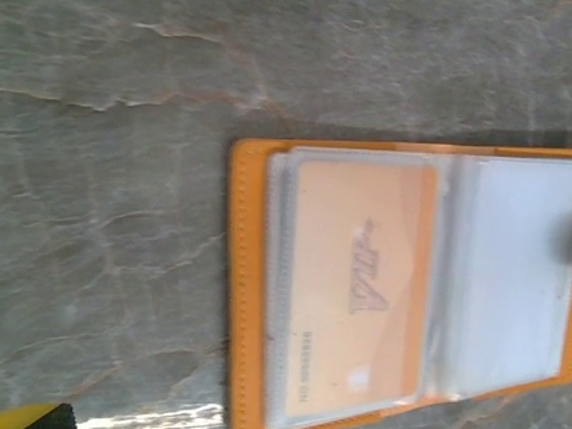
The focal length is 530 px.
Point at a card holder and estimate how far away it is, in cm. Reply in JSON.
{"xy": [407, 276], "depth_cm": 18.9}
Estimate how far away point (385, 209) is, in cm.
18.0
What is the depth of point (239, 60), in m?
0.161
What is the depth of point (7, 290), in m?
0.146
